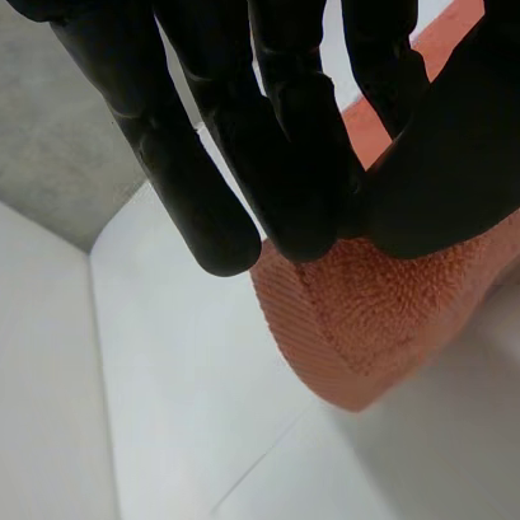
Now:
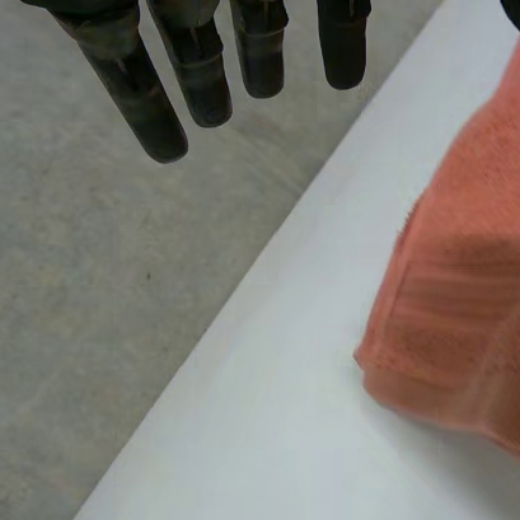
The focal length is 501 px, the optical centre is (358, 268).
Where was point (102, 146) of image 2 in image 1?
out of view
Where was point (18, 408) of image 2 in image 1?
[69, 107]
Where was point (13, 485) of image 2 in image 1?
[61, 177]
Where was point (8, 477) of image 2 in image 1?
[57, 169]
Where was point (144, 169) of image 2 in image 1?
out of view
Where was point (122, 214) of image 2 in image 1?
out of view
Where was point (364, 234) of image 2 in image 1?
out of view
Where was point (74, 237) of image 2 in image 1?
out of view
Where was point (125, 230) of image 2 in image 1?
out of view
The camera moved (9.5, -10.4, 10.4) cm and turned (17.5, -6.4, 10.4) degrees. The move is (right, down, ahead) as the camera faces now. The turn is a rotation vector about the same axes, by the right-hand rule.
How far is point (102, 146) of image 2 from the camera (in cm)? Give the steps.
In image 1: out of view, so can't triangulate
Estimated depth ≈ 59.2 cm
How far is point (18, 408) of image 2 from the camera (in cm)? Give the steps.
In image 1: (69, 107)
Lens distortion: small
With the camera's turn undone = (69, 107) rotated by (-17.5, 6.4, -10.4) degrees = (139, 313)
Shift in x = 139 − 18 = 121 px
Pixels from centre = 139 − 358 = -219 px
Depth = (focal length × move right − pixels from centre × move ahead) ÷ shift = (501 × 9.5 − (-219) × 10.4) ÷ 121 = (4759.5 − (-2277.6)) ÷ 121 = 7037.1 ÷ 121 = 58.2 cm
